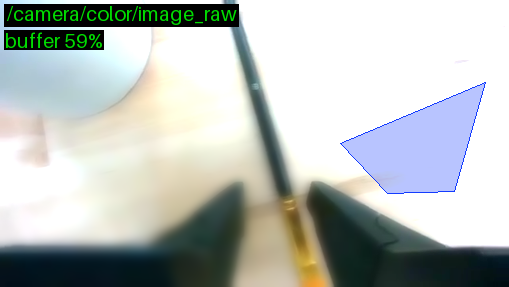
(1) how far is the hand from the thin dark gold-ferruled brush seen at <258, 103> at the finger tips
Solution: 4.1 centimetres
